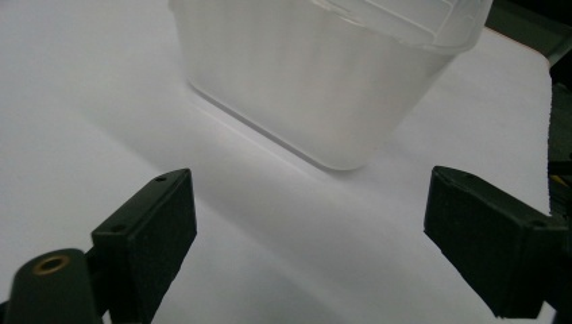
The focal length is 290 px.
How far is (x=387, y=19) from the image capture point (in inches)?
12.22

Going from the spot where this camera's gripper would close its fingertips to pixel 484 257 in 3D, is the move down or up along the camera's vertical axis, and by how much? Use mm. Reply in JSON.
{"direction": "down", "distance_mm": 17}

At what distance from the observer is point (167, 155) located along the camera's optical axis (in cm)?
16.4

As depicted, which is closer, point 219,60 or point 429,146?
point 219,60

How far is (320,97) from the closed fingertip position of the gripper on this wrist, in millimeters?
47

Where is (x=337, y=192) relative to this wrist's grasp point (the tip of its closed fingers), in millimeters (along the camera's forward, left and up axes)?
(62, -22, -12)

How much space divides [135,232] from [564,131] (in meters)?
2.151

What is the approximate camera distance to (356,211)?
17.0 centimetres

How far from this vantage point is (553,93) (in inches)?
70.54

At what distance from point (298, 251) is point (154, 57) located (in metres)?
0.170

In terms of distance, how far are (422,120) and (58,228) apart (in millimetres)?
242

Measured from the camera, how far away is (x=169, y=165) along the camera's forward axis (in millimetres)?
161

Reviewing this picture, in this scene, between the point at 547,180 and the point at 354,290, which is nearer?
the point at 354,290

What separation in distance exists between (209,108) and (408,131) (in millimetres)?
145

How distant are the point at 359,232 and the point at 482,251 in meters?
0.091

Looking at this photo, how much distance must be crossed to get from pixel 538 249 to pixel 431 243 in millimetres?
113

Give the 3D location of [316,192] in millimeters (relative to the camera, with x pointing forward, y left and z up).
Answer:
(172, -18, -18)

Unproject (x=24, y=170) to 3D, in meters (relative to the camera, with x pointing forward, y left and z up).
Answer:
(0.144, 0.129, -0.004)

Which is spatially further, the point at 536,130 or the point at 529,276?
the point at 536,130

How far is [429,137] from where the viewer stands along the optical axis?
222 mm

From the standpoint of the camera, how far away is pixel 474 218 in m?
0.075

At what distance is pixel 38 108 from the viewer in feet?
0.544

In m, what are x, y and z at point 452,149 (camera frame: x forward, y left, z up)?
(0.219, -0.126, 0.009)

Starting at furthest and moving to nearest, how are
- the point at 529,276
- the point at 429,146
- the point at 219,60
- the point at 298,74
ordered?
the point at 429,146
the point at 219,60
the point at 298,74
the point at 529,276

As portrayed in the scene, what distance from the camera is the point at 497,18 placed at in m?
1.398

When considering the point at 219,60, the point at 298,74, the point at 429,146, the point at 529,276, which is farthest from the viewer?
the point at 429,146

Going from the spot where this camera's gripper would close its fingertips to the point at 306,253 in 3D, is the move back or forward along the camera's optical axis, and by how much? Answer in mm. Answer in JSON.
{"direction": "forward", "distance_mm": 36}
